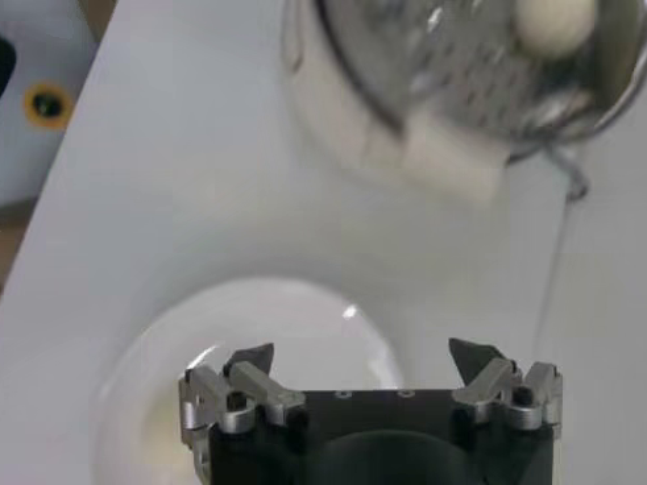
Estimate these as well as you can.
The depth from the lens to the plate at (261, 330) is 45.0 centimeters.
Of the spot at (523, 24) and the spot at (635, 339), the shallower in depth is the spot at (523, 24).
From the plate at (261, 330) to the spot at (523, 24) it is 38.1 centimeters.
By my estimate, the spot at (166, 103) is 44.1 centimeters from the camera.
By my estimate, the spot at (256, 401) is 15.4 centimeters from the camera.
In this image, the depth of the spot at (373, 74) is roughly 31.7 centimeters.
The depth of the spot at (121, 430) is 40.0 centimeters.
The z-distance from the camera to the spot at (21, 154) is 85.0 centimeters.
